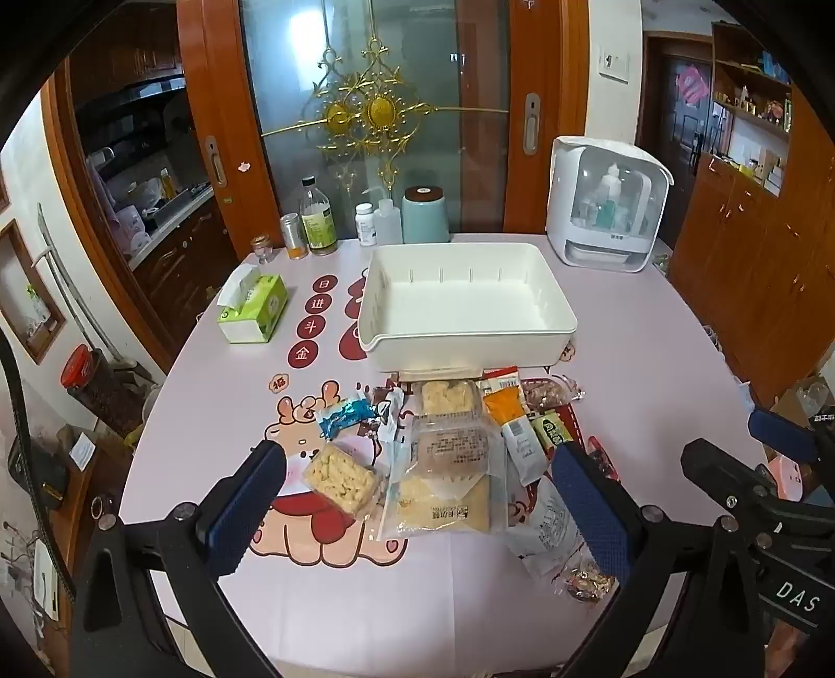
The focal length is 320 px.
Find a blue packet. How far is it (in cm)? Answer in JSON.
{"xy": [352, 410], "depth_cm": 42.3}
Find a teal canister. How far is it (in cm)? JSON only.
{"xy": [424, 205], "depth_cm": 64.9}
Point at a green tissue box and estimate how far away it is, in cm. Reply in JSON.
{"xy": [253, 323], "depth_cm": 51.7}
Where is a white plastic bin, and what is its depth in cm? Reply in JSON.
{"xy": [448, 304], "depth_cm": 59.4}
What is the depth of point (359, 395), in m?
0.450
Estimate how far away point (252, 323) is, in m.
0.517
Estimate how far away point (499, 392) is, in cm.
40.8
